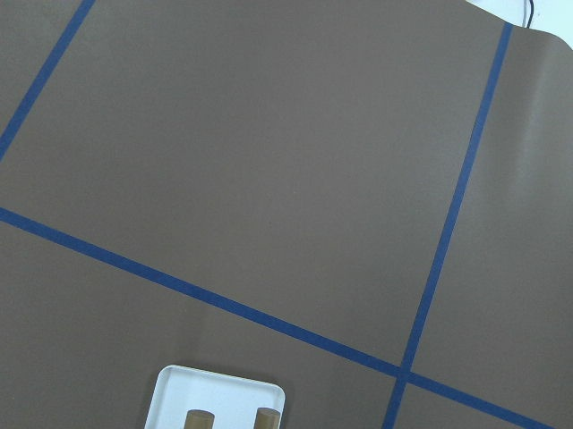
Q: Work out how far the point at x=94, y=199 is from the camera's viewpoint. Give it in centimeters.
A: 35.8
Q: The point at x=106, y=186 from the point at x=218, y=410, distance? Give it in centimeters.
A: 21.2
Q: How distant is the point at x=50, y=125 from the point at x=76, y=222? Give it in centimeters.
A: 9.0
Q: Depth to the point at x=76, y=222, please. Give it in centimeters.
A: 35.3
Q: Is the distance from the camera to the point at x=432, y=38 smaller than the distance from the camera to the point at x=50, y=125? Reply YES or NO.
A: NO
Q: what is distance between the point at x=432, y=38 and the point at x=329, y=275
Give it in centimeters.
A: 27.7
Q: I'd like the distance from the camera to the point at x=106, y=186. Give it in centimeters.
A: 36.2
